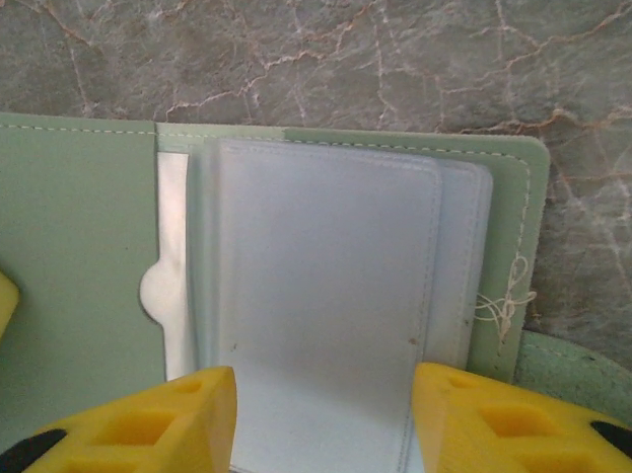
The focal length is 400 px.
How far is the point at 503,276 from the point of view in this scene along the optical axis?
87 mm

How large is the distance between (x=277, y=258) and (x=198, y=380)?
3.4 cm

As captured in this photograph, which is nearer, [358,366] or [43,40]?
[358,366]

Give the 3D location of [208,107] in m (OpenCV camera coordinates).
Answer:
(-0.030, -0.036, 0.109)

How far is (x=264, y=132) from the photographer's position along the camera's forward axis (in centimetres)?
10.4

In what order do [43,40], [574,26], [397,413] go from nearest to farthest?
[574,26] → [397,413] → [43,40]

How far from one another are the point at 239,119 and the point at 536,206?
0.07 meters

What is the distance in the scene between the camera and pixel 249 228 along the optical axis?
0.341 feet

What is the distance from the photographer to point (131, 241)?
4.85 inches

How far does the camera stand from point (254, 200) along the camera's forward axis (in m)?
0.10

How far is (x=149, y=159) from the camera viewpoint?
0.380 feet

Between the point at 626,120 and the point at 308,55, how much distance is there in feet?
0.22

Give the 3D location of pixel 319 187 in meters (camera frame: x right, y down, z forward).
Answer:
(0.001, -0.012, 0.094)

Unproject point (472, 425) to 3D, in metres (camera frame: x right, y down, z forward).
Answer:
(0.025, 0.031, 0.064)

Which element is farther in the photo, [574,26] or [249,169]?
[249,169]

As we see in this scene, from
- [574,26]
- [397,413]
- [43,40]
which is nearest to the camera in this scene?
[574,26]

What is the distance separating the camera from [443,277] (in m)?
0.09

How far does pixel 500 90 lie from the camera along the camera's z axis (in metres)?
0.08

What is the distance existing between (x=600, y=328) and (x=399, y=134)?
0.195 ft

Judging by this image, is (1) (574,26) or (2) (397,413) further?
(2) (397,413)

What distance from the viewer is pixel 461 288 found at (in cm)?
8.7

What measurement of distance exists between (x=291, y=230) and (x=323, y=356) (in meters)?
0.03

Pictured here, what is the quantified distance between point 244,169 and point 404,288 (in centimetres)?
4.9
